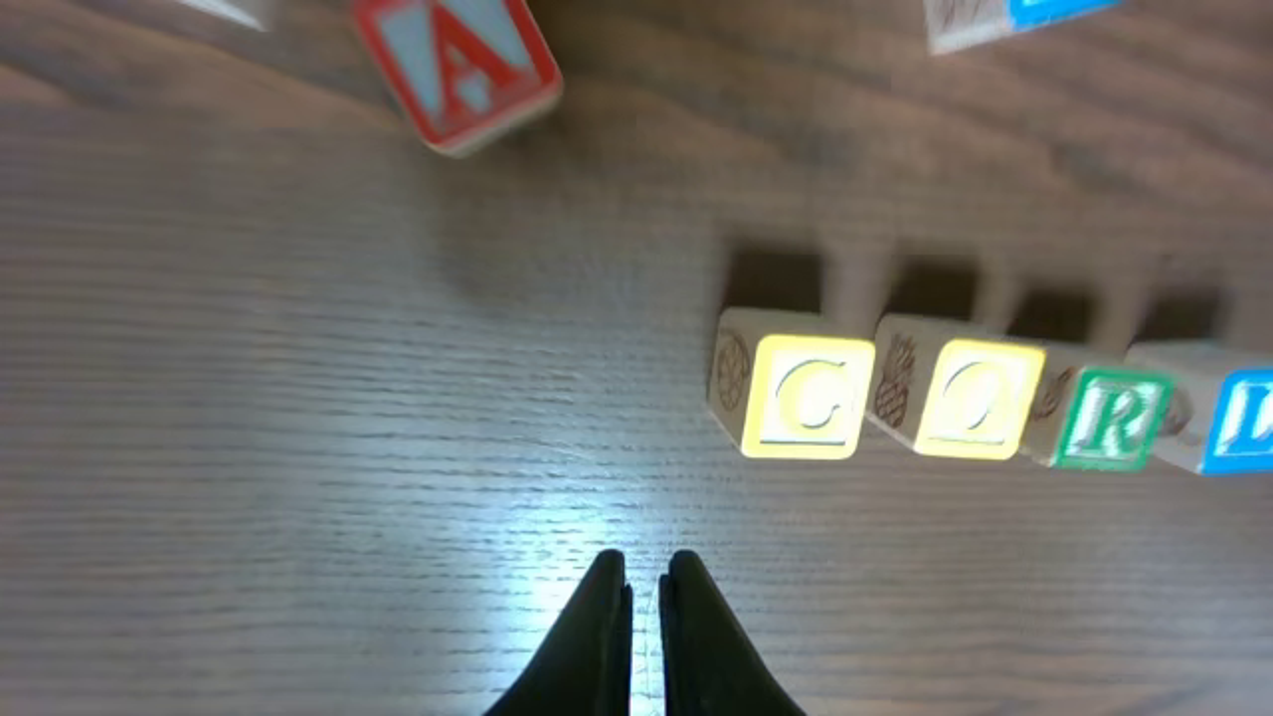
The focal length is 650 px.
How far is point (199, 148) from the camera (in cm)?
14.3
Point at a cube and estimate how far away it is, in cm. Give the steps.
Location: (1102, 400)
Edge pixels: (1086, 467), (1108, 358)
Size in pixels = sqrt((1108 - 1086)^2 + (467 - 358)^2) = 111 px
Physical size: about 3.0 cm
Depth = focal length * physical size / size in pixels = 650 * 3.0 / 111 = 17.6 cm
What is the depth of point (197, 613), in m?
0.171
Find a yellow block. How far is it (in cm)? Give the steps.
Location: (987, 370)
Edge pixels: (964, 457), (994, 343)
Size in pixels = sqrt((994 - 964)^2 + (457 - 343)^2) = 118 px
Physical size: about 3.0 cm
Depth = focal length * physical size / size in pixels = 650 * 3.0 / 118 = 16.5 cm
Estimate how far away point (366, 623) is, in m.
0.180
